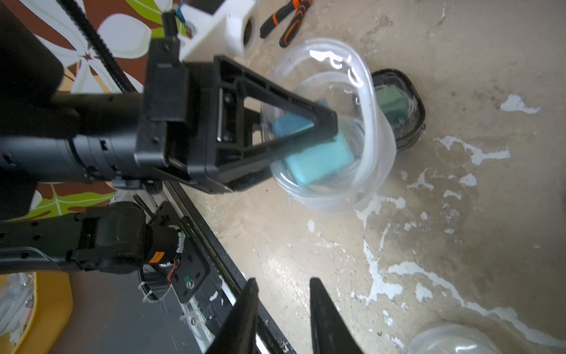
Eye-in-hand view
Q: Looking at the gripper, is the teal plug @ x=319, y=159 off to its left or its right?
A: Relative to the end effector, the teal plug @ x=319, y=159 falls on the right.
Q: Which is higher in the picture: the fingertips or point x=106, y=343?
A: The fingertips are higher in the picture.
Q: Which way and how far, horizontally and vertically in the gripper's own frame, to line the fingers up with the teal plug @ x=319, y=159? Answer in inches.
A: In the tool frame, pointing the fingers straight at the teal plug @ x=319, y=159 calls for a shift of 0.9 in right and 1.6 in up.
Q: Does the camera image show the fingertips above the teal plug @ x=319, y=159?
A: No.
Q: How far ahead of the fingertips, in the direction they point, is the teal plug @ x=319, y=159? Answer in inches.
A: To be level with the teal plug @ x=319, y=159, the gripper must still advance 2.2 in.
